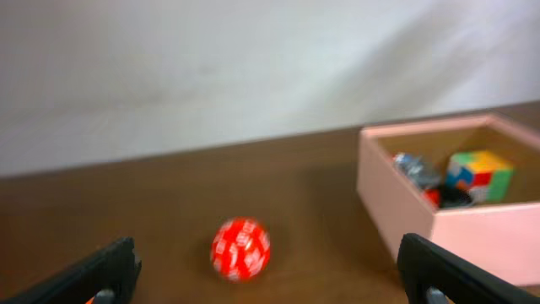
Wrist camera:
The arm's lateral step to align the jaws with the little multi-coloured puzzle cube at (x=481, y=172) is 27 cm to the right.
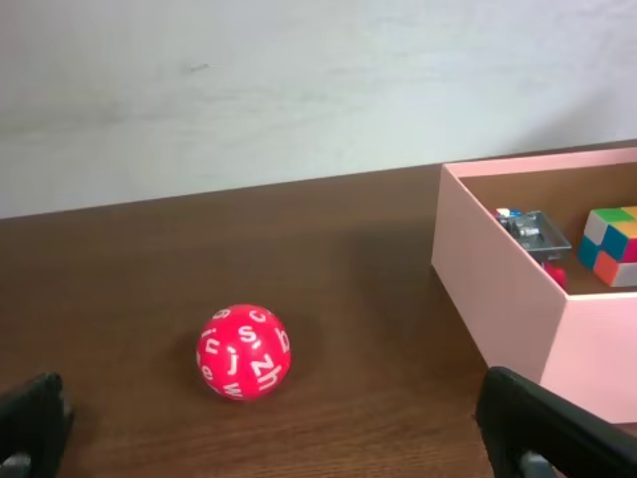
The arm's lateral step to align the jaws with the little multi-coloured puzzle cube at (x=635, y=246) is 29 cm to the right.
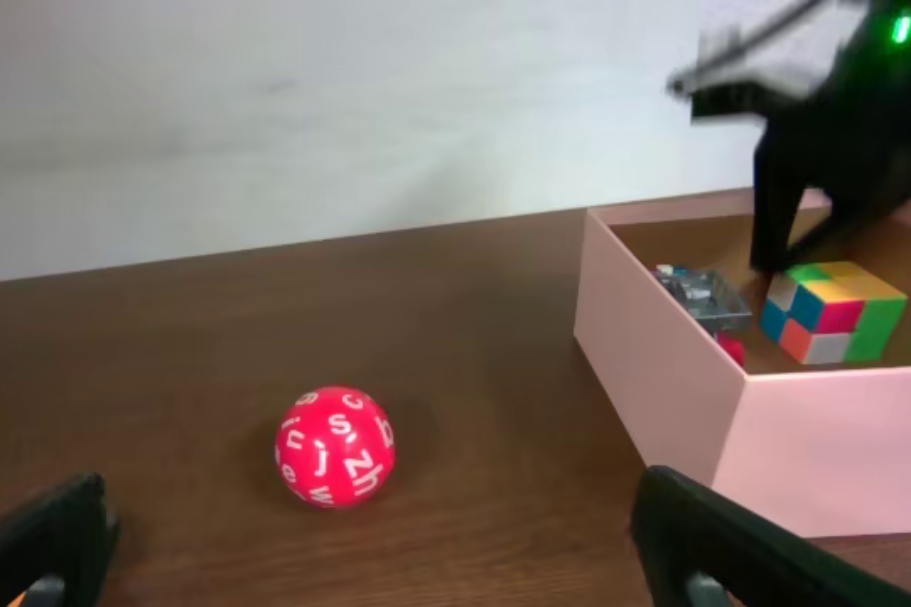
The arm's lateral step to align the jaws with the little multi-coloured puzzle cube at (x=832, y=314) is 29 cm to the right.
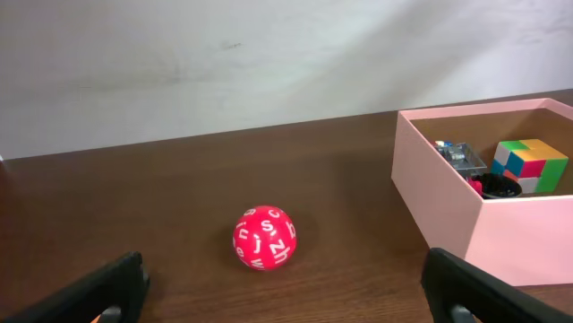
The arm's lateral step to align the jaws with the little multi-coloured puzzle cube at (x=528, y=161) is 28 cm to the right.
